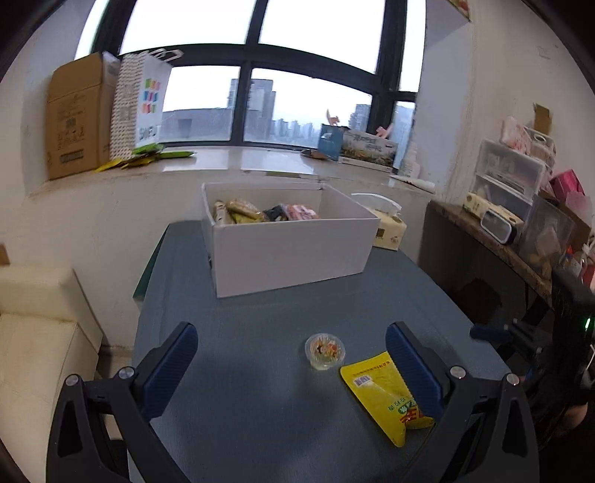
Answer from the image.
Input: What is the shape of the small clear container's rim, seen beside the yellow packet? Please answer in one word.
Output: Round
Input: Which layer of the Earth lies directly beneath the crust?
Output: The mantle
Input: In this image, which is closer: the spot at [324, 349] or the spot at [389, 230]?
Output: the spot at [324, 349]
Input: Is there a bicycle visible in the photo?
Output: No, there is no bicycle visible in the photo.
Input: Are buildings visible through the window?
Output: Yes, buildings can be seen through the window.
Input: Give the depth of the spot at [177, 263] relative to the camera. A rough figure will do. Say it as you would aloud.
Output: thirty-nine centimetres
